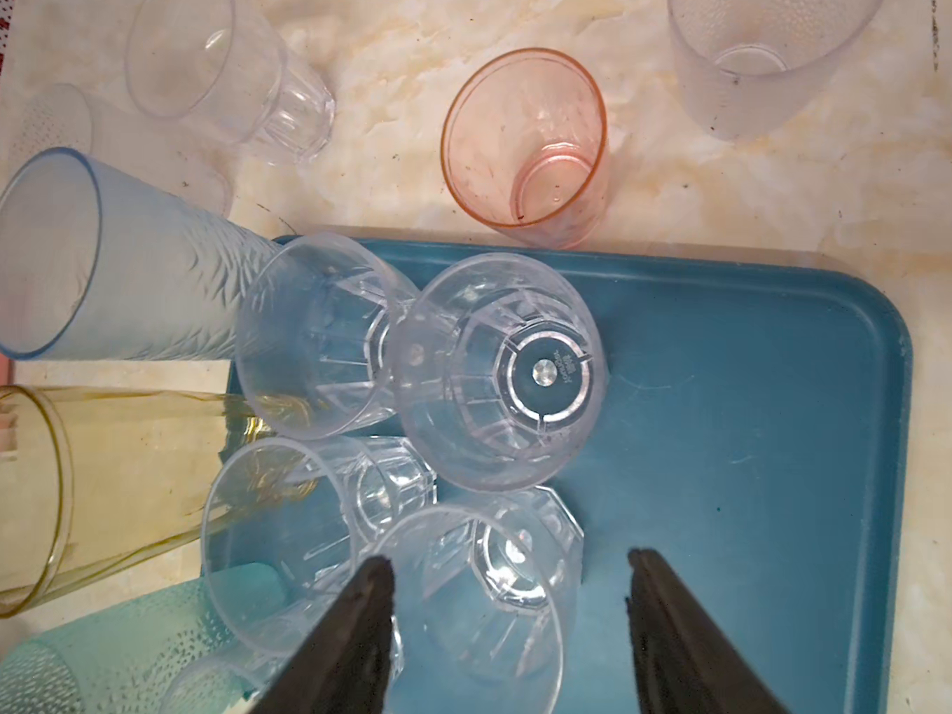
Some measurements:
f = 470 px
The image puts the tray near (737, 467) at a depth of 0.23m.
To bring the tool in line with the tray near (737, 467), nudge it right.
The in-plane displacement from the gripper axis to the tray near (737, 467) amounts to 0.11m right and 0.07m down.
